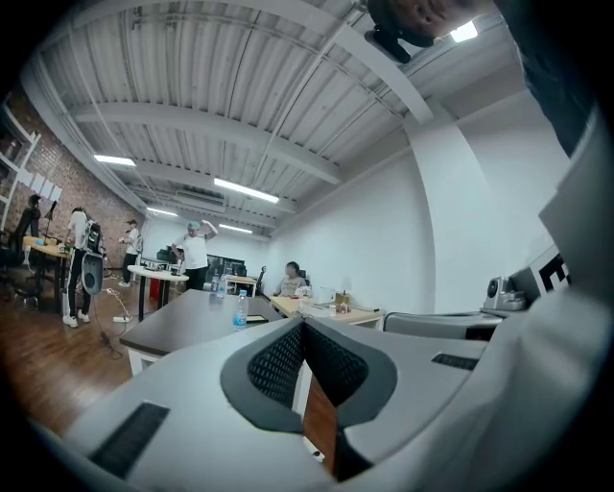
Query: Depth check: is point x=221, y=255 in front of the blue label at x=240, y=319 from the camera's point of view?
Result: no
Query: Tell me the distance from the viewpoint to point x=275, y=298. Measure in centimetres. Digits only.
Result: 176.1
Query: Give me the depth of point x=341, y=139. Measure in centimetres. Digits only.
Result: 192.5
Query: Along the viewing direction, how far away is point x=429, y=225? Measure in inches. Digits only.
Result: 48.4
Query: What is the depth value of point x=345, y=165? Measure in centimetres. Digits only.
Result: 239.8
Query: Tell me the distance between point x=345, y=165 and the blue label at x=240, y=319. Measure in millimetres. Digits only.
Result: 2748
